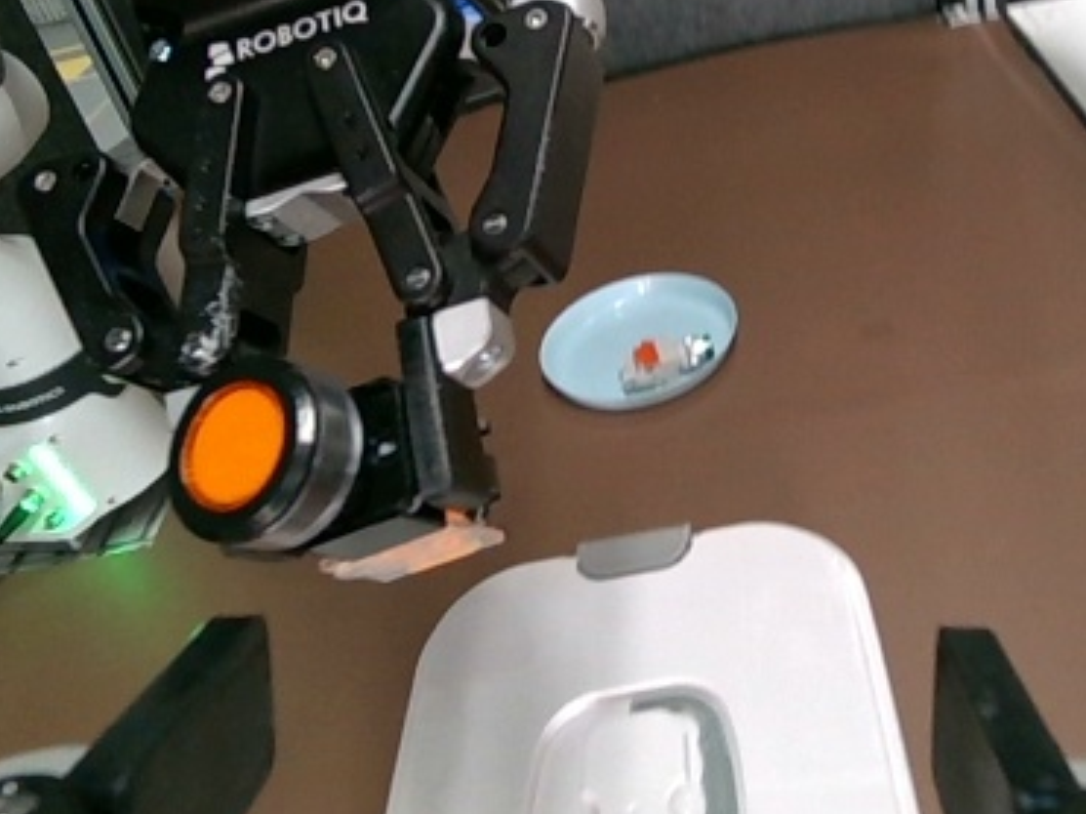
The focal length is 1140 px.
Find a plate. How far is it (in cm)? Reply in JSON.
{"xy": [595, 338], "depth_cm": 105.4}
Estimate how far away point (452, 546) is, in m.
0.25
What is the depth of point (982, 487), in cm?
82.1
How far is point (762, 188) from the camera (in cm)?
125.8
